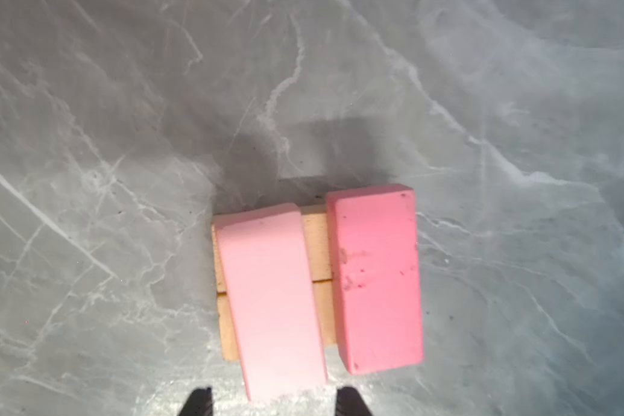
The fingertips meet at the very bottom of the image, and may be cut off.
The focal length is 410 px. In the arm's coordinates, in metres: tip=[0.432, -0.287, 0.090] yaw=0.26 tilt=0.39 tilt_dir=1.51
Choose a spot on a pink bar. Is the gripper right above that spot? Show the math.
Pink bar: at (263, 236)
Going straight down, the gripper lands at: (253, 324)
Gap right in the image ≈ 0.002 m
Gap up in the image ≈ 0.028 m
Image right, in the arm's axes = (cos(yaw), sin(yaw)) = (cos(0.26), sin(0.26)) = (0.966, 0.257)
Image up, in the arm's axes = (-sin(yaw), cos(yaw)) = (-0.257, 0.966)
Move = gap right × image right + gap up × image up = 0.002 × (0.966, 0.257) + 0.028 × (-0.257, 0.966) = (-0.005, 0.028) m
New position = tip + move = (0.432, -0.287) + (-0.005, 0.028) = (0.427, -0.259) m
Length of the move = √((-0.005)² + 0.028²) = 0.028 m
Lined up (within 0.02 m)? 0.028 ≥ 0.02, so no
